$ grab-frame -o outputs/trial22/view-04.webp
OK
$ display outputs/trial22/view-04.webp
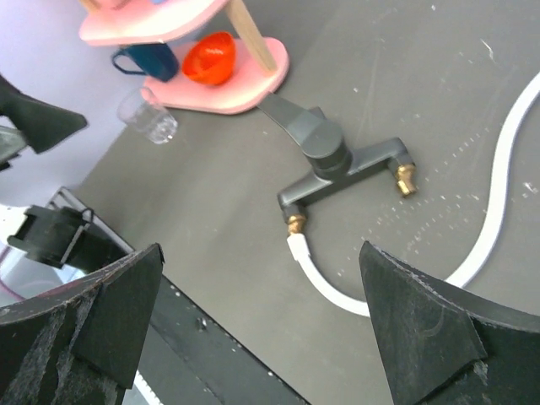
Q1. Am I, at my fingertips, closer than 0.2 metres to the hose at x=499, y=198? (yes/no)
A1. no

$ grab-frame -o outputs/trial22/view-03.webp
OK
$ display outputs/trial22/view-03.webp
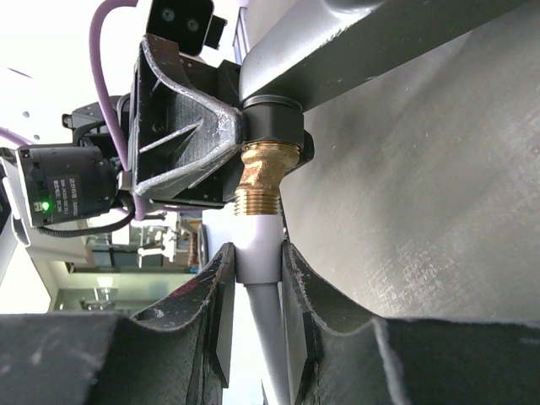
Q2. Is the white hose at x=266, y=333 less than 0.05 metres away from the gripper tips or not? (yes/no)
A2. yes

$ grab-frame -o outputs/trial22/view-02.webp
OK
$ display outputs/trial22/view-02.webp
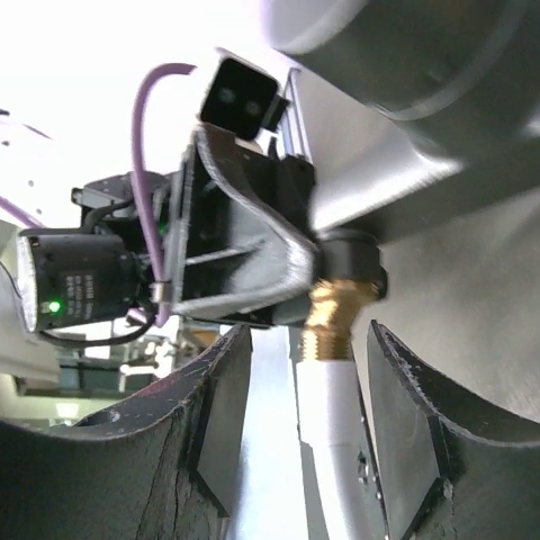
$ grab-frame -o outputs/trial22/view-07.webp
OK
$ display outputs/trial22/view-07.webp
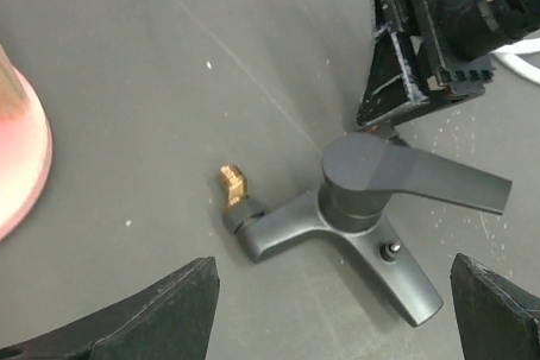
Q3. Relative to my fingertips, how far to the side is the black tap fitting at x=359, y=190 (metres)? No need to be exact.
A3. right 0.02 metres

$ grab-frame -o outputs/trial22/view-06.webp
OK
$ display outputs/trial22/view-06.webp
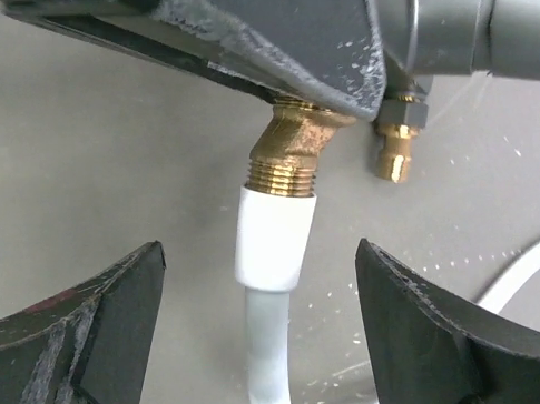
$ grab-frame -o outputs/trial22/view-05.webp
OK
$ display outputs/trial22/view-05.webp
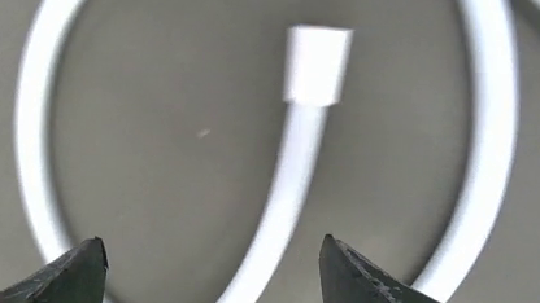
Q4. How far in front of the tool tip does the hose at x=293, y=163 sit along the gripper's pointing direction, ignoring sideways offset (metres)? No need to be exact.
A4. 0.06 metres

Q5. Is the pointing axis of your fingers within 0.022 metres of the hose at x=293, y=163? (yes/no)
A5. no

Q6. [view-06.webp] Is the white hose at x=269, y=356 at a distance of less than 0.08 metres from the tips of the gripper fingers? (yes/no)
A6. yes

